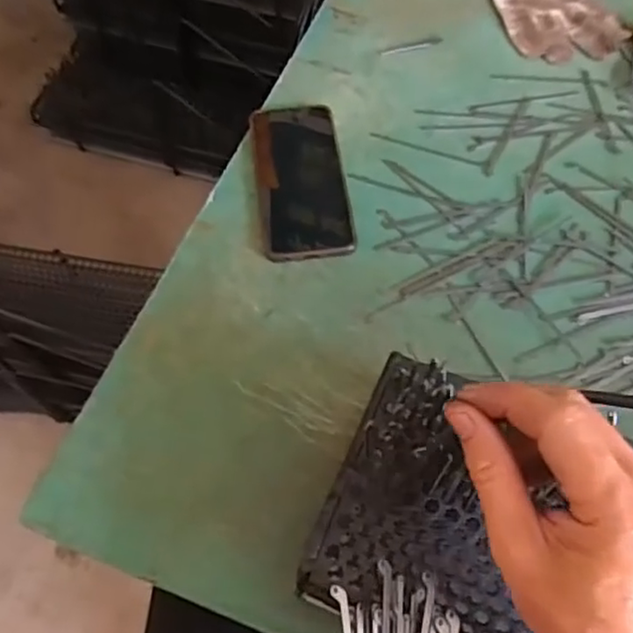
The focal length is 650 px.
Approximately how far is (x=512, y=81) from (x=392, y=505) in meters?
0.464

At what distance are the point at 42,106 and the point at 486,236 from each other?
45.05 inches

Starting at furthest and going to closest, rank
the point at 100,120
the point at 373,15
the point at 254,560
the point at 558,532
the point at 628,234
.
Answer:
the point at 100,120, the point at 373,15, the point at 628,234, the point at 254,560, the point at 558,532

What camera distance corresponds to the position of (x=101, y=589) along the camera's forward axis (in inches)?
37.80

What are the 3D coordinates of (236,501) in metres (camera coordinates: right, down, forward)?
(-0.054, 0.125, 0.442)

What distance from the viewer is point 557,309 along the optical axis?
0.512 m

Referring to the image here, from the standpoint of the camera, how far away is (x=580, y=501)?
231 mm

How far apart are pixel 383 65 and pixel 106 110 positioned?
892mm

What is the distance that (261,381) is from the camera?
1.593 feet

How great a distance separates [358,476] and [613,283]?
29.7cm

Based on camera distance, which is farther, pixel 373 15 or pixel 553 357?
pixel 373 15

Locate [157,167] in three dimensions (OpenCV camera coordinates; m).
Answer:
(-0.342, -0.320, 1.400)

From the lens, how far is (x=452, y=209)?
1.859 ft

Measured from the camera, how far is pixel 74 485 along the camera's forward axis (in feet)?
1.469

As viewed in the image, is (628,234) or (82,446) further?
(628,234)

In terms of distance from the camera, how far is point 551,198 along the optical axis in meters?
0.571

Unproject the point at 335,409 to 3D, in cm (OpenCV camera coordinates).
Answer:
(1.4, 6.9, 47.9)

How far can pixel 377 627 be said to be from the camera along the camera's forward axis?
0.309m

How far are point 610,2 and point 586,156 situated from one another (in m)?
0.217

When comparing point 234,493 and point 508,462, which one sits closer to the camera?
point 508,462

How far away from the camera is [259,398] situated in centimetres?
47.9

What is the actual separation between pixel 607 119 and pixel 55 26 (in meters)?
1.443

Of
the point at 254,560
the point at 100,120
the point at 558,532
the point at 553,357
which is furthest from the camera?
the point at 100,120
